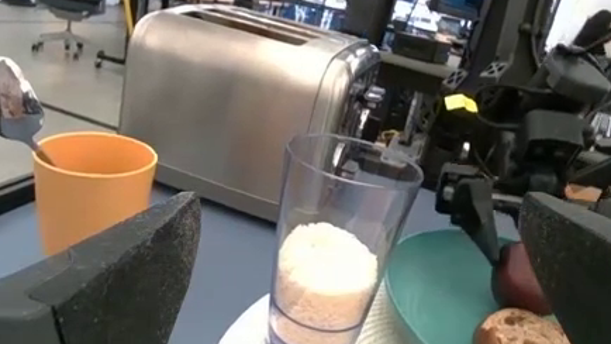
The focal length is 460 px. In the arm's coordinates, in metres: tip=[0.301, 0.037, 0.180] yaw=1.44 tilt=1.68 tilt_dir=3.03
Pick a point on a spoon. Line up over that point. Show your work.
Spoon: at (6, 95)
Where the gripper would land: below the picture
Error right in the picture ≈ -0.200 m
Error up in the picture ≈ 0.172 m
Picture right, in the arm's axes = (cos(yaw), sin(yaw)) = (cos(1.44), sin(1.44)) = (0.130, 0.991)
Picture up, in the arm's axes = (-sin(yaw), cos(yaw)) = (-0.991, 0.130)
Move = error right × picture right + error up × picture up = -0.200 × (0.130, 0.991) + 0.172 × (-0.991, 0.130) = (-0.196, -0.176) m
New position = tip + move = (0.301, 0.037) + (-0.196, -0.176) = (0.105, -0.139) m
Length of the move = √((-0.196)² + (-0.176)²) = 0.263 m
Already lined up (within 0.02 m)? 0.263 ≥ 0.02, so no
